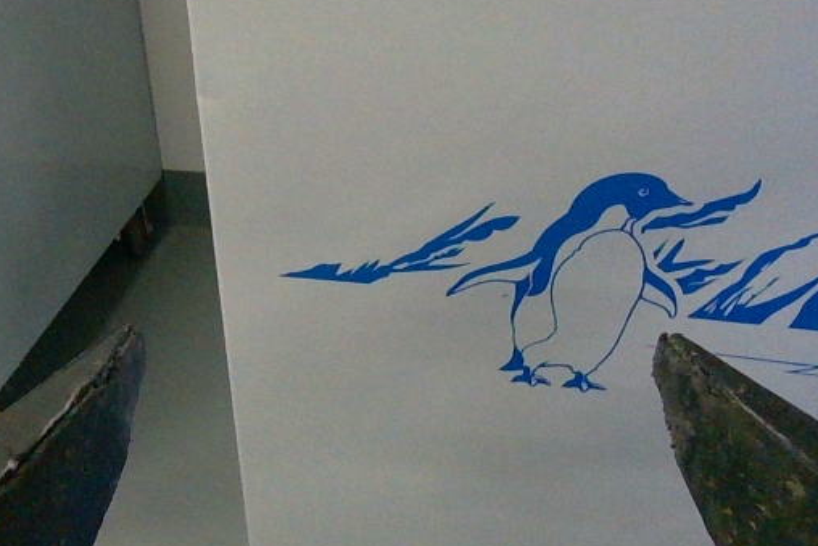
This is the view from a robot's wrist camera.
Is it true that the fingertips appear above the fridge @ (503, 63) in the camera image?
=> no
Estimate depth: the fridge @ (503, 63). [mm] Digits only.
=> 256
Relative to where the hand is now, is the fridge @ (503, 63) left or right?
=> right
